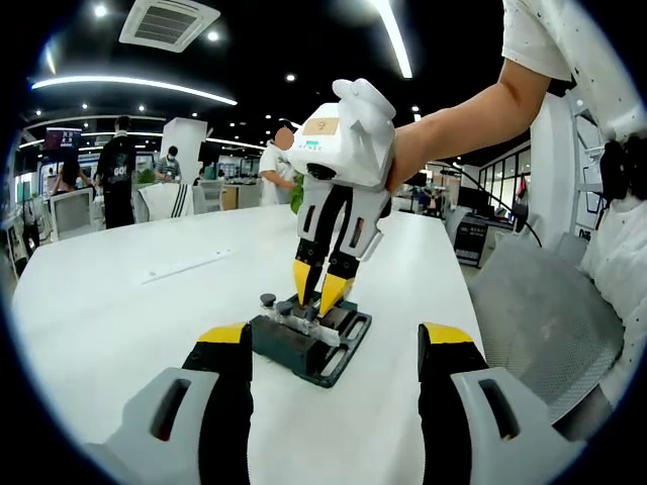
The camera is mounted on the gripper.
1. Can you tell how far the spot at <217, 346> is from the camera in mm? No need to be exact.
72
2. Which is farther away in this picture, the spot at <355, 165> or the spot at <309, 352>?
spot at <309, 352>
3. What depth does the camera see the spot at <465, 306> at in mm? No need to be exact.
349
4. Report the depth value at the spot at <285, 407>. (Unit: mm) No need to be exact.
151
